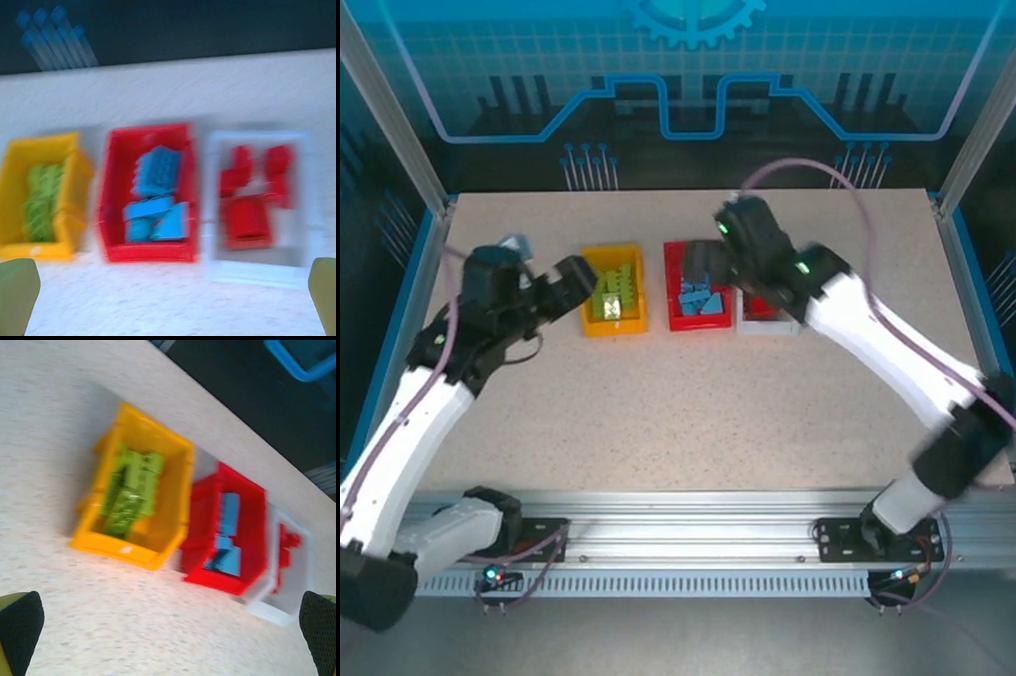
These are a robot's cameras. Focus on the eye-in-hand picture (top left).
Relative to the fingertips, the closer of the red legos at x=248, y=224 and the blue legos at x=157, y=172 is the red legos.
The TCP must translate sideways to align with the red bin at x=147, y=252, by 3cm to the left.
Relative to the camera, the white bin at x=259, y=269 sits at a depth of 30cm.
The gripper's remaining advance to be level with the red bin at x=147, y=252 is 19cm.
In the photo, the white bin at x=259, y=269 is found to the right of the gripper.
